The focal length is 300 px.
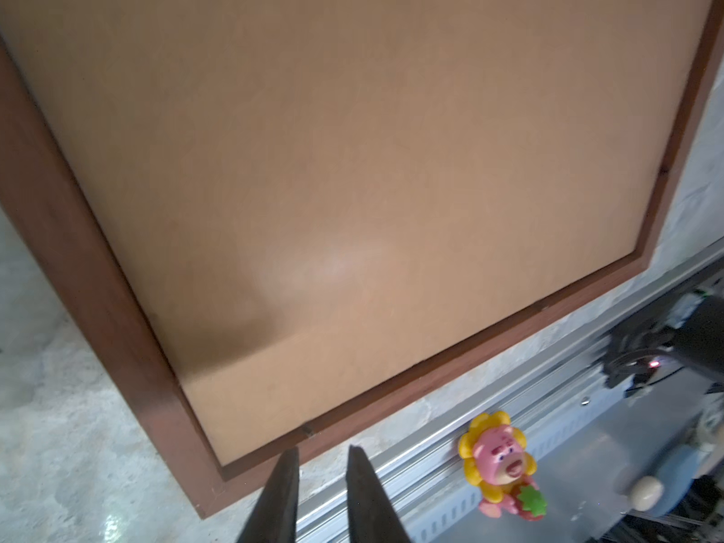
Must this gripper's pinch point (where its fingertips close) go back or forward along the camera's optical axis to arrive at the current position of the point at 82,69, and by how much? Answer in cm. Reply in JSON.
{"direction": "back", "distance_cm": 1.9}

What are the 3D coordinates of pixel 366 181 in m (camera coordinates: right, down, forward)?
(0.001, -0.033, 0.124)

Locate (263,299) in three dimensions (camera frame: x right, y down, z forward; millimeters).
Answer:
(-41, 11, 119)

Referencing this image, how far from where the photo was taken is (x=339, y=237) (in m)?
0.13

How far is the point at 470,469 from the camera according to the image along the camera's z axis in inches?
9.35

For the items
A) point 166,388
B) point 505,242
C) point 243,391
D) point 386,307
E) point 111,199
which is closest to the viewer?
point 111,199

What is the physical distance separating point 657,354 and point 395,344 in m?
0.31

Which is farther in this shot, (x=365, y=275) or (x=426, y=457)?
(x=426, y=457)

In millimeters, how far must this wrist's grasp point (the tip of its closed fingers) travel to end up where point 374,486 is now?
24

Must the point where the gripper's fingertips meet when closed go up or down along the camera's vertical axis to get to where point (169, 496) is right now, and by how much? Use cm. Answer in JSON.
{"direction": "down", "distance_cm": 4.4}

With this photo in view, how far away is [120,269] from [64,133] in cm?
3.8

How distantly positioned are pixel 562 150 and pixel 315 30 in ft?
0.48

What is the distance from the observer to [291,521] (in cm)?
6.3

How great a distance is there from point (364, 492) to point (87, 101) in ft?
0.39

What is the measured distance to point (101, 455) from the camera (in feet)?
0.35

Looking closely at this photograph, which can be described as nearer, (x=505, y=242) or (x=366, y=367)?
(x=366, y=367)

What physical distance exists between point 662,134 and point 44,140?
31.8cm

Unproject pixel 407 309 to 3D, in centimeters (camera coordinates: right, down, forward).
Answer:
(2.3, 1.9, 16.1)

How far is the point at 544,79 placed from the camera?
0.508 ft

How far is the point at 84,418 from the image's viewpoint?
3.89 inches

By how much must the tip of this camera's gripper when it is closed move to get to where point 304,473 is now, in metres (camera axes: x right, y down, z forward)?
(-0.022, 0.056, 0.078)

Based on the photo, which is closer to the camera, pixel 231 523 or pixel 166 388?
pixel 166 388

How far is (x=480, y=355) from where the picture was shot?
7.88 inches

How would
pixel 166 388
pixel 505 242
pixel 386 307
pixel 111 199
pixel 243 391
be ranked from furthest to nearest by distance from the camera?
1. pixel 505 242
2. pixel 386 307
3. pixel 243 391
4. pixel 166 388
5. pixel 111 199

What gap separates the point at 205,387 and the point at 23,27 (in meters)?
0.11

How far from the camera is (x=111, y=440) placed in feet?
0.35

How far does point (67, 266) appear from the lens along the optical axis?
0.255 ft
